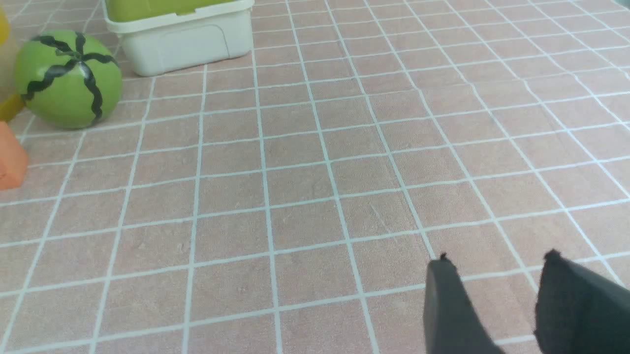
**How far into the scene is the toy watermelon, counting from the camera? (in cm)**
Approx. 33 cm

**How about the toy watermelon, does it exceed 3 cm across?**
Yes

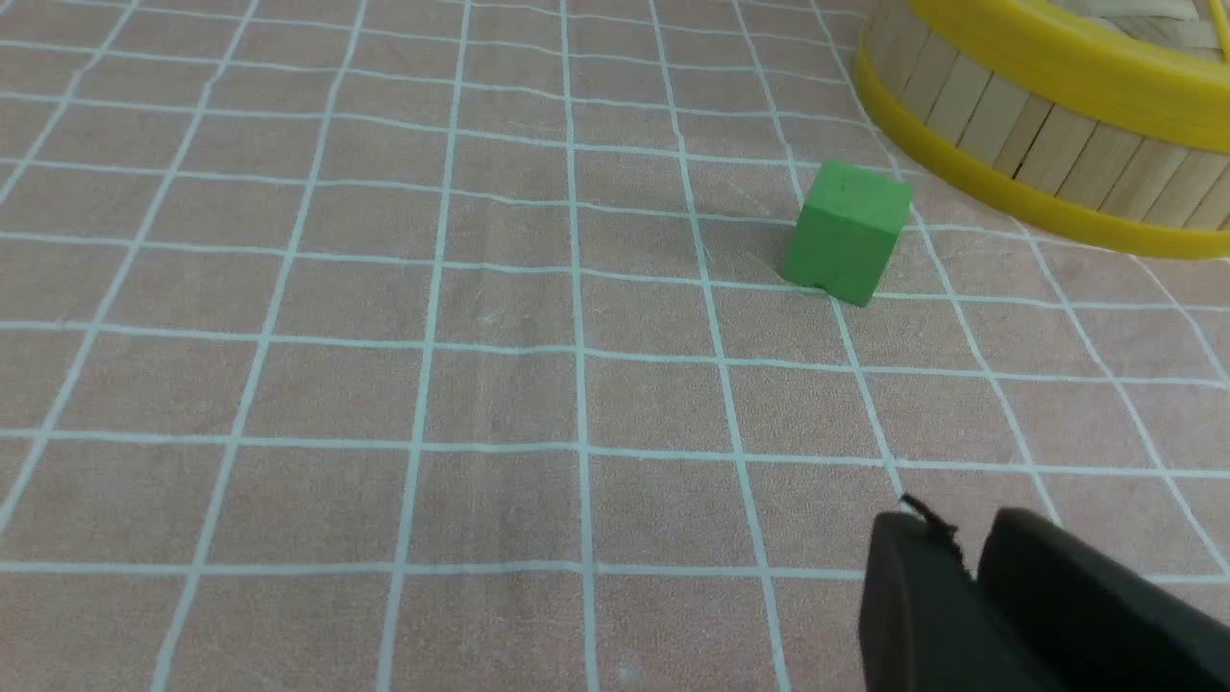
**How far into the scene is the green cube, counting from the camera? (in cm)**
Approx. 31 cm

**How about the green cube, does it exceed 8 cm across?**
No

